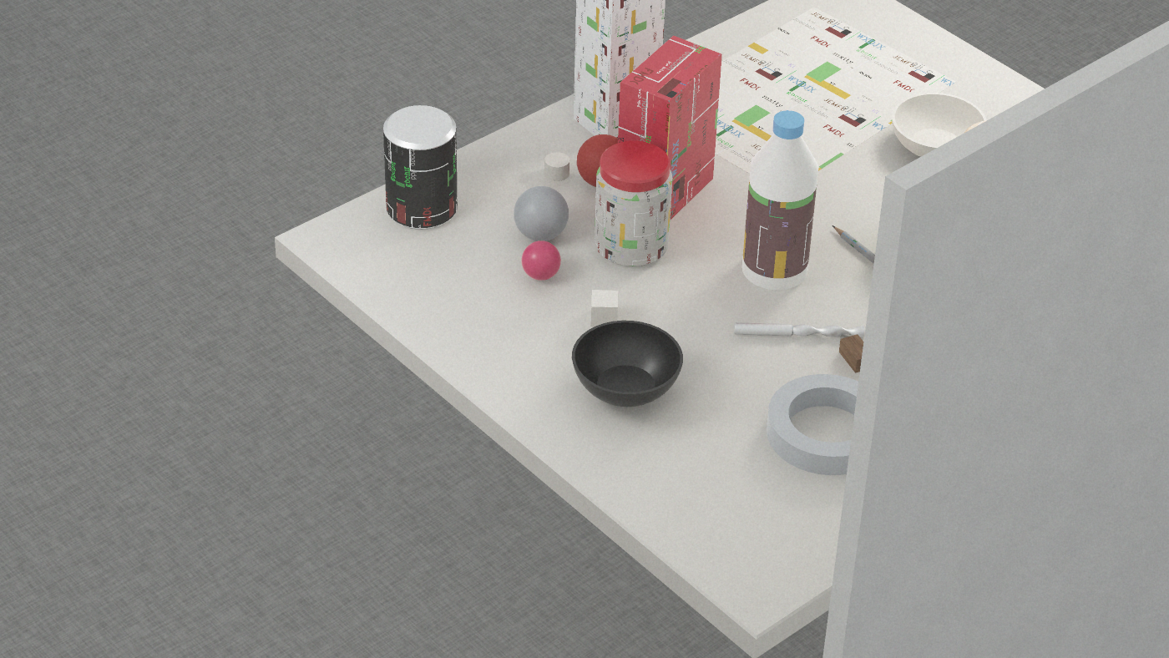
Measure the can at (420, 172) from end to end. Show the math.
Physical size ≈ 12.7 cm
Opposite edges: (419, 105), (421, 229)
Apparent size = √((421 − 419)² + (229 − 105)²) = 124 px
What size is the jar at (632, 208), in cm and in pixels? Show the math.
Physical size ≈ 12.6 cm
Opposite edges: (631, 266), (635, 141)
Apparent size = √((635 − 631)² + (266 − 141)²) = 125 px
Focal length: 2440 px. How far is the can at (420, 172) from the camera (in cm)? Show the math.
Distance = focal length × physical size / apparent size = 2440 × 12.7 / 124 = 249.9 cm
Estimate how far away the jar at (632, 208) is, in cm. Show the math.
Distance = focal length × physical size / apparent size = 2440 × 12.6 / 125 = 246.0 cm
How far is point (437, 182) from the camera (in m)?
2.482
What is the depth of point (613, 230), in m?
2.452
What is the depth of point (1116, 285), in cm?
197.6
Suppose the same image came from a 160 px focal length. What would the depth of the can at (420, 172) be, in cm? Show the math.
Distance = focal length × physical size / apparent size = 160 × 12.7 / 124 = 16.4 cm
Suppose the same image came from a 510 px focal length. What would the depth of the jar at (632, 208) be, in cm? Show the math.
Distance = focal length × physical size / apparent size = 510 × 12.6 / 125 = 51.4 cm
